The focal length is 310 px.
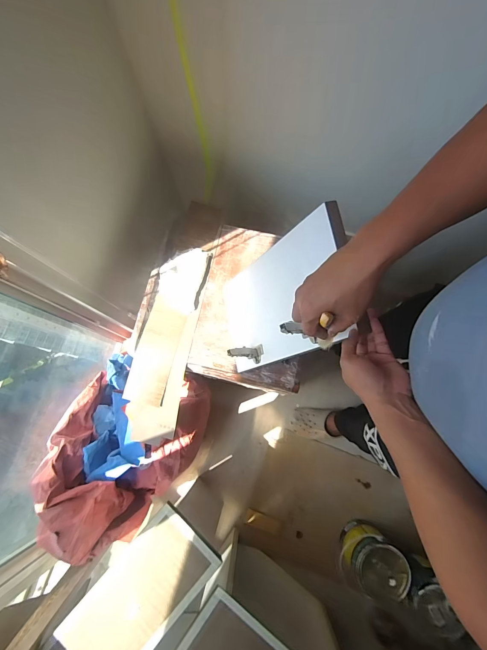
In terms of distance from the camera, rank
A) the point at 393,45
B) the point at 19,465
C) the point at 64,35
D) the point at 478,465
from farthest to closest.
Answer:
the point at 19,465
the point at 64,35
the point at 393,45
the point at 478,465

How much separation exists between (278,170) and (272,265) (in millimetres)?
454

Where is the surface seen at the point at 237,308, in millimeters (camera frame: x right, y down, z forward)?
(-16, -41, 792)

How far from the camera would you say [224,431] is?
51.13 inches

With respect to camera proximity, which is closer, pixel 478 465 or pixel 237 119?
pixel 478 465

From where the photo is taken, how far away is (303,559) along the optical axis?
3.812 feet

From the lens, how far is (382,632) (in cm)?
105.7

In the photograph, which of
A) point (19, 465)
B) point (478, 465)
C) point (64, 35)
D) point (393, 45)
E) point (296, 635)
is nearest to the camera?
point (478, 465)

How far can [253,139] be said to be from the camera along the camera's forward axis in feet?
2.887

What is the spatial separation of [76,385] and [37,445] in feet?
0.703

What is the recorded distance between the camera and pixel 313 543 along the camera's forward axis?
1180 mm

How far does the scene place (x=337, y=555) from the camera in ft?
3.813

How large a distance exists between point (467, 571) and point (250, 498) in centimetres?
108.0

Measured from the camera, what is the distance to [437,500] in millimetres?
299

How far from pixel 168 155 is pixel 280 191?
419mm

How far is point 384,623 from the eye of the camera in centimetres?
105.5

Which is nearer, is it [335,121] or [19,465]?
[335,121]

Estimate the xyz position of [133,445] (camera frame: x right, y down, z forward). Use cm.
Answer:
(-32.3, 35.6, 91.5)

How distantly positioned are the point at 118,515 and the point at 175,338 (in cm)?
54.4

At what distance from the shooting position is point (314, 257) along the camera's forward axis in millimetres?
554

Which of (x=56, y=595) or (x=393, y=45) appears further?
(x=56, y=595)

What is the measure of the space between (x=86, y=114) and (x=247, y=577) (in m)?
1.647

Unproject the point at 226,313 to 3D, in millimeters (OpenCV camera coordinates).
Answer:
(-47, -32, 848)
